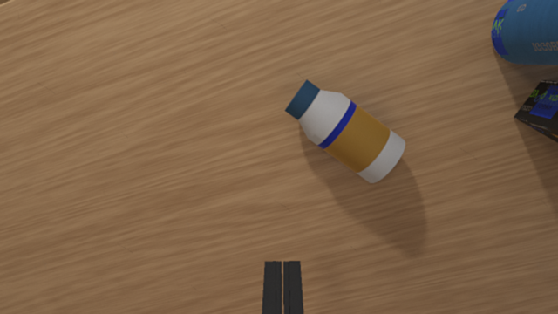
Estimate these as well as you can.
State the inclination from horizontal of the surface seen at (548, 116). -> 90 degrees
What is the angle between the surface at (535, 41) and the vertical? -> 0 degrees
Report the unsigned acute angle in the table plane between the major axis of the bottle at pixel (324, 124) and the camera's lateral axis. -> 35 degrees
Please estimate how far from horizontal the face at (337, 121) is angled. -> 13 degrees
